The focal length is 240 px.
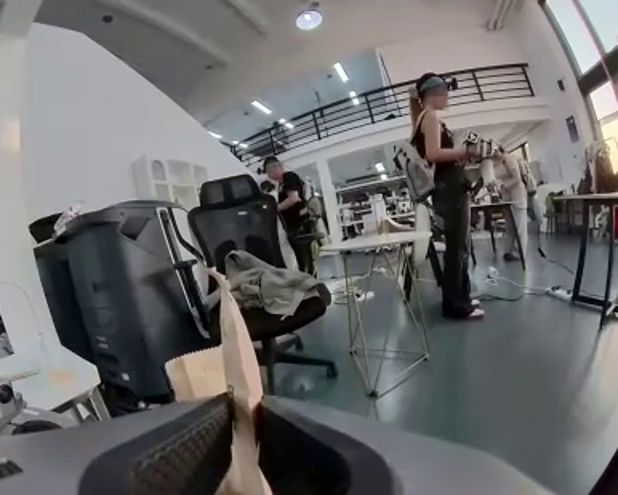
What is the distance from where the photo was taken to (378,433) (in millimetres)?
65

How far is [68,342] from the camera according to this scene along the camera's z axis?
927mm

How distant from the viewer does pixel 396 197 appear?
5.432 meters

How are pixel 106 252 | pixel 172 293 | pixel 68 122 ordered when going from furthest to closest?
1. pixel 68 122
2. pixel 172 293
3. pixel 106 252

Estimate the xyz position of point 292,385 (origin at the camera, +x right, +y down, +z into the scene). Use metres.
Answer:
(-0.063, 0.703, 1.124)

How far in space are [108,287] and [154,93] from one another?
309.2 centimetres

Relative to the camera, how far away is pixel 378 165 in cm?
635.8

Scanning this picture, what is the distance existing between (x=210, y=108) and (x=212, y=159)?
155.52 inches

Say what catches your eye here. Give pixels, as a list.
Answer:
- paper-wrapped toothbrush [232,343]

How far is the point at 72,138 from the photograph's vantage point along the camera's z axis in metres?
1.561

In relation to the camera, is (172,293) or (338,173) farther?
(338,173)

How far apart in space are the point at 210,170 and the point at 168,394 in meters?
3.272

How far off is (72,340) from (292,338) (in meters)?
1.379

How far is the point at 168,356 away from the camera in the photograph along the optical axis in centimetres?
92.6

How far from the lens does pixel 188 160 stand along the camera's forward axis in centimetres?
276.2

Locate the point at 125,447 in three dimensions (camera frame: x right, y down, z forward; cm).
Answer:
(-5.2, 5.9, 4.3)

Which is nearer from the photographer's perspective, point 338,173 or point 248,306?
point 248,306

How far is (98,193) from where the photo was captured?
5.874ft
